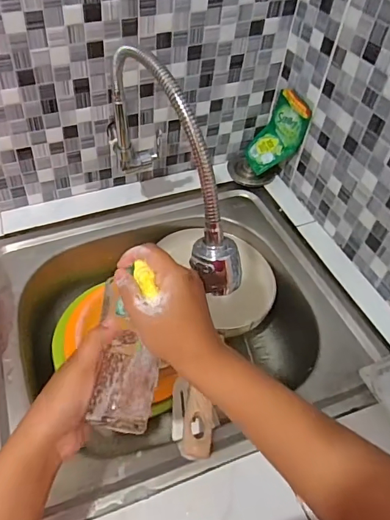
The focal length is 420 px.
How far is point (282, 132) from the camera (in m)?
0.682
